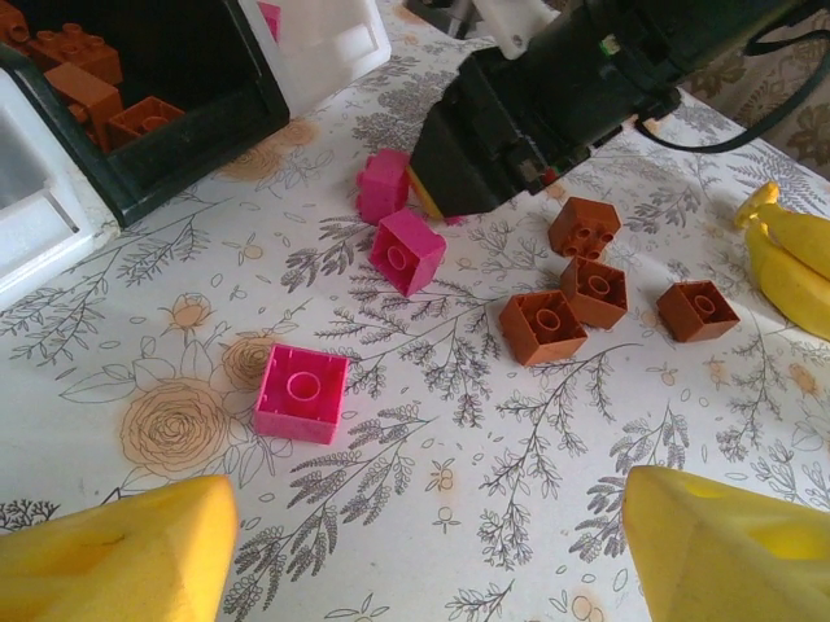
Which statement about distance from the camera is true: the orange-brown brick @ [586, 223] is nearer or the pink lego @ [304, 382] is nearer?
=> The pink lego is nearer.
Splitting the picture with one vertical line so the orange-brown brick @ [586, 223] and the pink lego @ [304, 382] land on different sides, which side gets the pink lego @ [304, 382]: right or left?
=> Left.
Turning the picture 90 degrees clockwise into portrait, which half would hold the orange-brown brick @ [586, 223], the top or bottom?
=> Bottom.
